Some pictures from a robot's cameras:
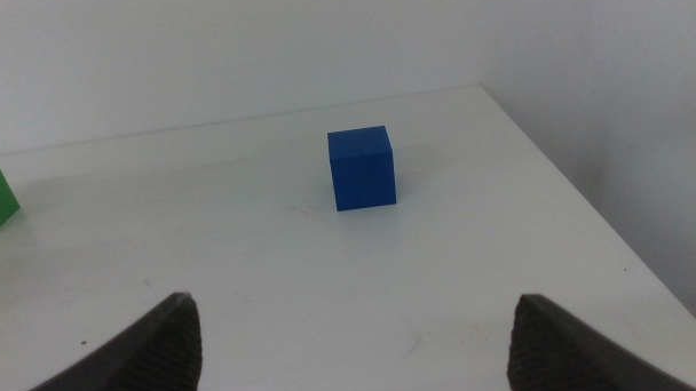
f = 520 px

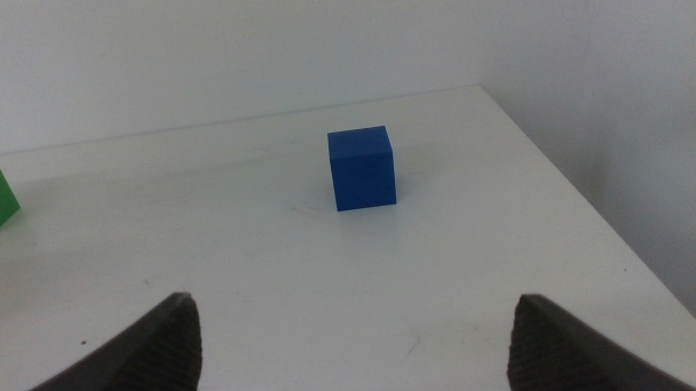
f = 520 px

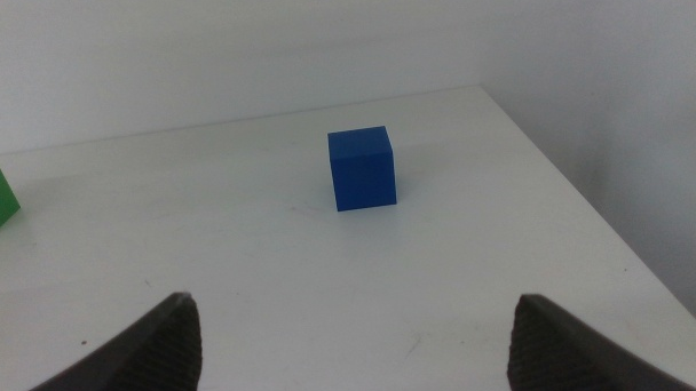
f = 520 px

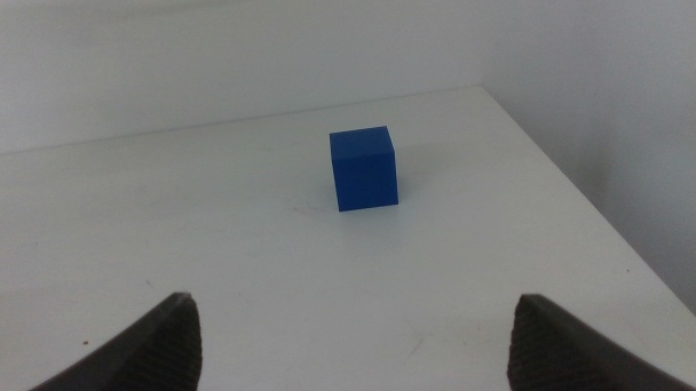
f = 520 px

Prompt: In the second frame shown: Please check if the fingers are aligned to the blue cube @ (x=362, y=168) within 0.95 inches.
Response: no

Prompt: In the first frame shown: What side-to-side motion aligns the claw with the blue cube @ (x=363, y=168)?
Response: right: 0.7 inches

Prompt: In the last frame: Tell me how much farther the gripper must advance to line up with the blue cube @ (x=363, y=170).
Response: approximately 11.6 inches

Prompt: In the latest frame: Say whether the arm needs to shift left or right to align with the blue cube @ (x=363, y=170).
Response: right

